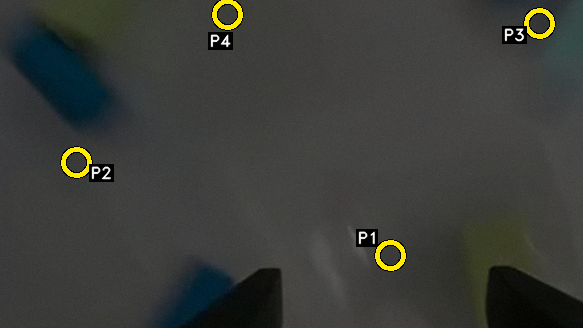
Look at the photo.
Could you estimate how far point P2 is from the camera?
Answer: 35.2 centimetres
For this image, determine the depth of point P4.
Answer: 34.2 centimetres
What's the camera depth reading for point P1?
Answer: 30.1 centimetres
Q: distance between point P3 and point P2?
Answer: 27.5 centimetres
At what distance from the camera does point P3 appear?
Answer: 29.8 centimetres
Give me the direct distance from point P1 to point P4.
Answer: 16.7 centimetres
